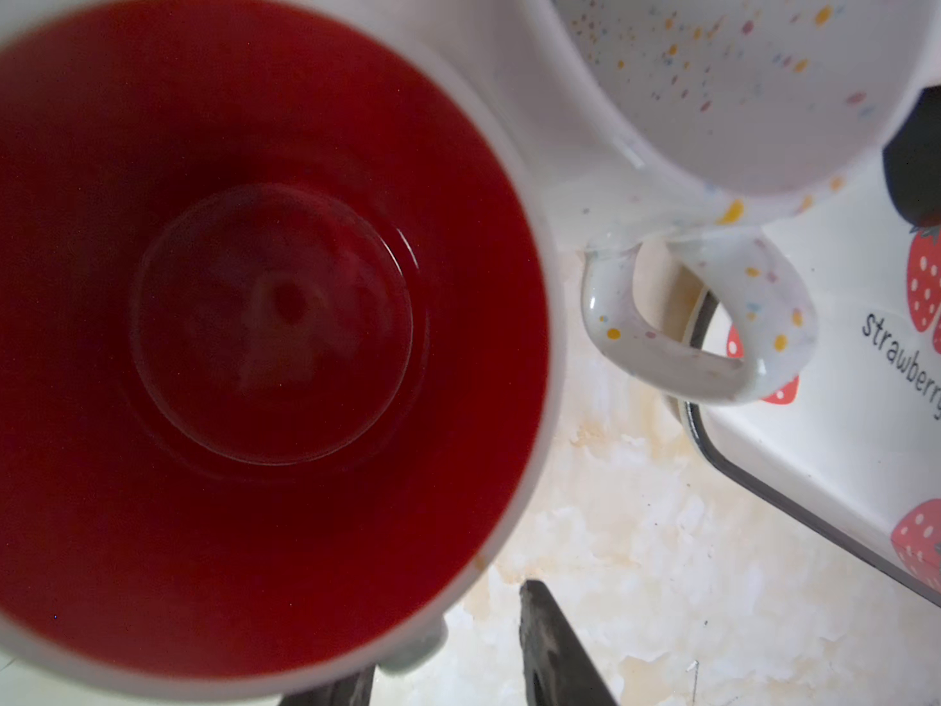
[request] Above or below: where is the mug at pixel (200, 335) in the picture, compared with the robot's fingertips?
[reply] Above
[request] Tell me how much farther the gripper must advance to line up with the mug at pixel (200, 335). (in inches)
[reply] 2
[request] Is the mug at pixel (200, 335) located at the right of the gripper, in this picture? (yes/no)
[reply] No
